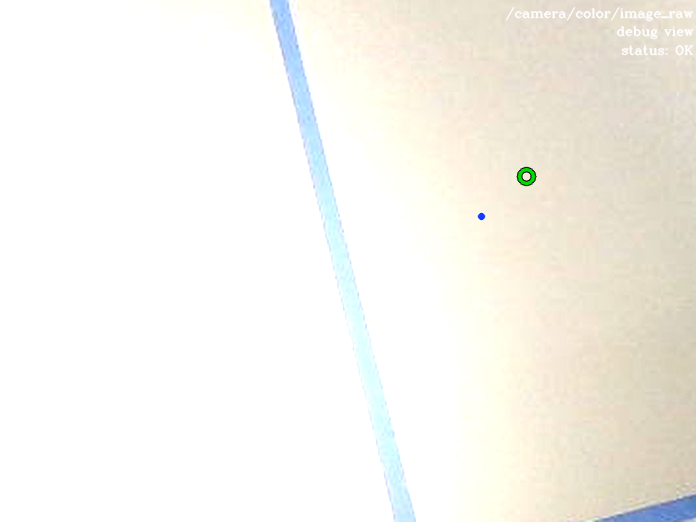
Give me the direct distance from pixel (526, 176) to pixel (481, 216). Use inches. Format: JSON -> {"estimate_in": 1.2}
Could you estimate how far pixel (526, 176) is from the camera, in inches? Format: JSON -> {"estimate_in": 17.6}
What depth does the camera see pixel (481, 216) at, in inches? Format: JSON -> {"estimate_in": 17.4}
